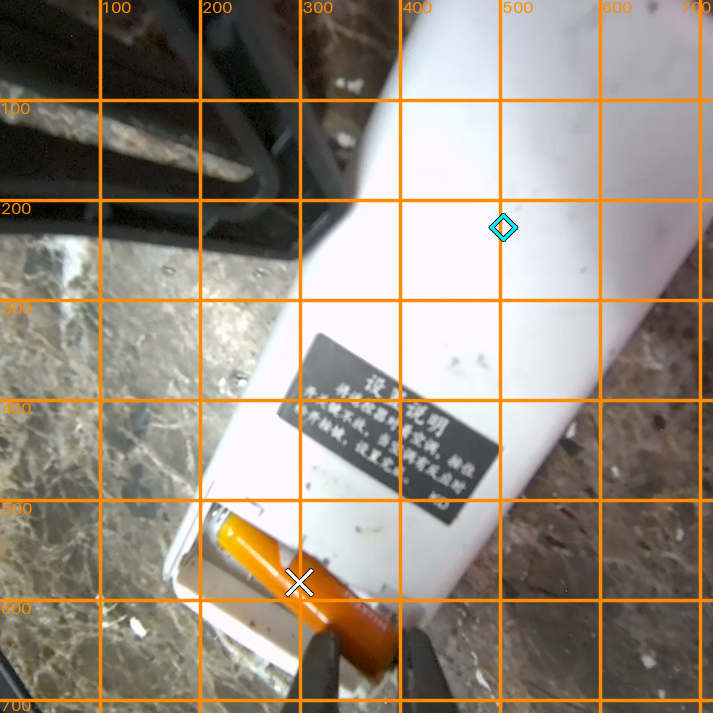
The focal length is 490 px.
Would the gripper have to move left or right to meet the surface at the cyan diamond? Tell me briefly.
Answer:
Easy: right.
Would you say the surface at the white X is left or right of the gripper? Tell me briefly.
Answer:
I'd say left.
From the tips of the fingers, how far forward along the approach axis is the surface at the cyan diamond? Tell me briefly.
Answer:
0.7in ahead.
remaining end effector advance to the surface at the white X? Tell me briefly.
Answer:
Around 0.2in forward.
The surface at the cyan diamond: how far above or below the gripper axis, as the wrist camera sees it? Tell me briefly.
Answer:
2.9in up in the tool frame.
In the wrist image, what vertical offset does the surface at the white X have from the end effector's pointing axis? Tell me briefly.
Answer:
You need 0.5in up.
